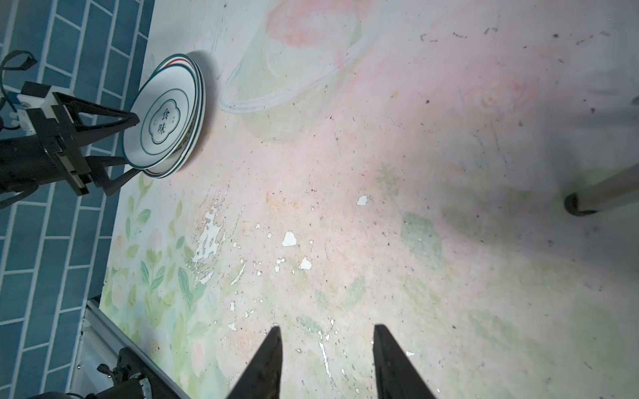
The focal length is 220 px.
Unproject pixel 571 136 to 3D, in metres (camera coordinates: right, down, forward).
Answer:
(0.182, -0.048, 0.163)

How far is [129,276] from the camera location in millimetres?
444

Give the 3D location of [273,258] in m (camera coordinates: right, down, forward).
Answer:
(-0.061, 0.060, 0.280)

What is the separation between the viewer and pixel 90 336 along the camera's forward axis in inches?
19.26

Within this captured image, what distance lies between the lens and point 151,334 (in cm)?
38.8

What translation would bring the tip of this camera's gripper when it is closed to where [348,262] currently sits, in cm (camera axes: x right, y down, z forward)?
(2.7, 0.3, 13.8)

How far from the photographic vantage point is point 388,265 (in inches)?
8.44

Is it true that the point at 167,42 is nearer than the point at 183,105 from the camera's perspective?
No

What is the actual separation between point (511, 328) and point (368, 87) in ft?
0.779

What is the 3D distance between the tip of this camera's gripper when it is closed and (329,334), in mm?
159

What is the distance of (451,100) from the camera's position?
0.204m

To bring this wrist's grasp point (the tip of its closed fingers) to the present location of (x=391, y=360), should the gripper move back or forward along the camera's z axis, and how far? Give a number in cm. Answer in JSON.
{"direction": "back", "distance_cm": 2.2}

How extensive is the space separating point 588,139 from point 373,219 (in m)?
0.163

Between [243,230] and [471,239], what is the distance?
0.263 m

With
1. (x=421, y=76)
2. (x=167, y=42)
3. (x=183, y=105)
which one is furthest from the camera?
(x=167, y=42)

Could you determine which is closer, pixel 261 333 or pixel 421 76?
pixel 421 76

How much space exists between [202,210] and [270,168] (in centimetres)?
14.7

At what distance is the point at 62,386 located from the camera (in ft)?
1.646

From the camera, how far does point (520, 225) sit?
6.76 inches

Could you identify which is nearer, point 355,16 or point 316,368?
point 316,368

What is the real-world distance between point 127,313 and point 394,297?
0.511 meters

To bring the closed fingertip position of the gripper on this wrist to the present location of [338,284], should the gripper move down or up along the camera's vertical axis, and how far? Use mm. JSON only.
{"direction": "down", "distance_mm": 26}

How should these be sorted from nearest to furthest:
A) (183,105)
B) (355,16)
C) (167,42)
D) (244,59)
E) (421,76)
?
1. (421,76)
2. (355,16)
3. (244,59)
4. (183,105)
5. (167,42)

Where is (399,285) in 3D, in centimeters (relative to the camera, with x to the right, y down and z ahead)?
(7.2, 6.8, 20.8)

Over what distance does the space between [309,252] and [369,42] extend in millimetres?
229

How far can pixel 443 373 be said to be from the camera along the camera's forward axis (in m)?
0.185

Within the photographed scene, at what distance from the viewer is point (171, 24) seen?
46.8cm
